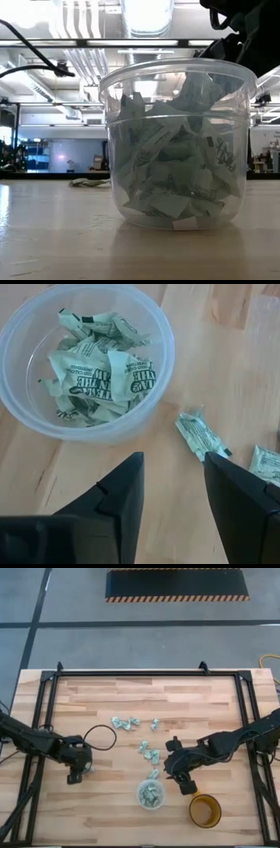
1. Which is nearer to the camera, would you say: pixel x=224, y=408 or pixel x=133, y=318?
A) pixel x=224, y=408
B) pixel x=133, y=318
B)
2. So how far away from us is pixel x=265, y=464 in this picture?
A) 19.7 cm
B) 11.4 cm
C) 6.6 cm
A)
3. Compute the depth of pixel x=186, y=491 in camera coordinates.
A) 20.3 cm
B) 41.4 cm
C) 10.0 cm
A)
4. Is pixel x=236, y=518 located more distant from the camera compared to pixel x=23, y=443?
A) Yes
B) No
B)
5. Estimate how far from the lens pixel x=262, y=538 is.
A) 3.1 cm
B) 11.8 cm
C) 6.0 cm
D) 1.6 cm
C)
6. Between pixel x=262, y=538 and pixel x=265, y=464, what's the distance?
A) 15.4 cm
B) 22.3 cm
A)
